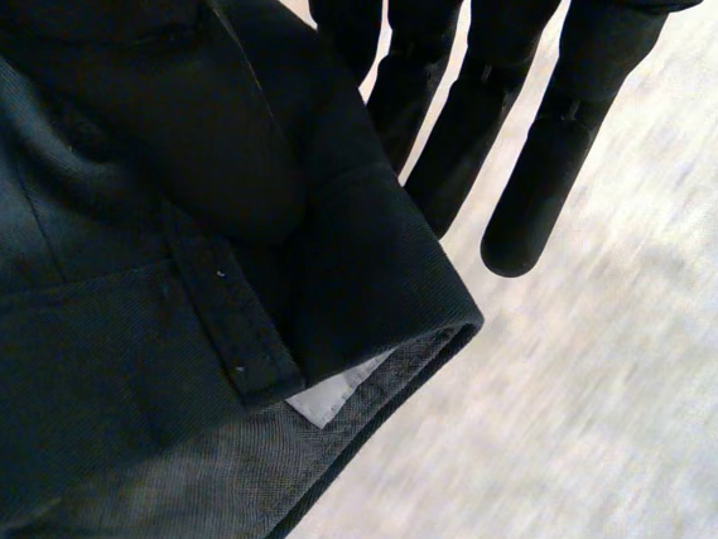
viewer distance to pixel <621, 424>: 50 centimeters.
measured distance pixel <481, 519> to pixel <562, 366>: 18 centimeters.
camera-to-pixel <495, 356> distance: 53 centimeters.
range to pixel <562, 366>: 52 centimeters.
est. distance pixel <495, 356> to pixel <621, 424>: 14 centimeters.
pixel <490, 399> camera range: 53 centimeters.
